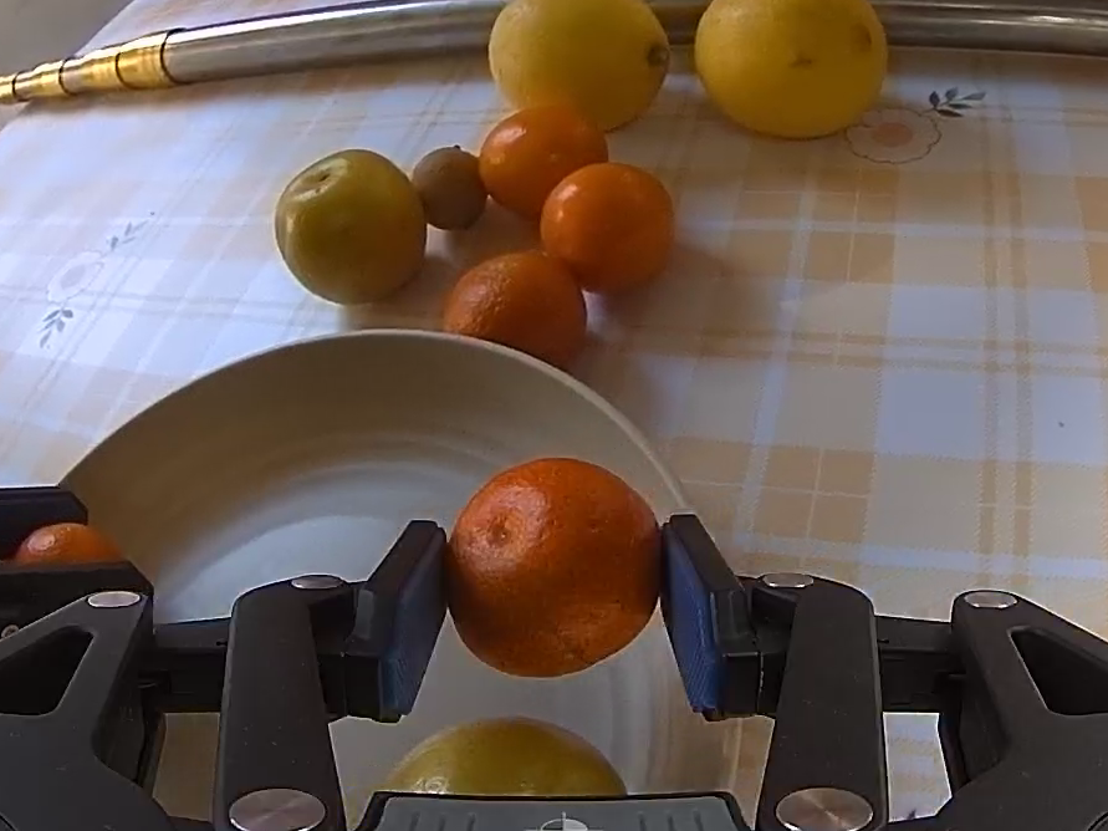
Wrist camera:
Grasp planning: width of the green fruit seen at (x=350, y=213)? 0.044 m.
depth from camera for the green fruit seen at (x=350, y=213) 0.264 m.
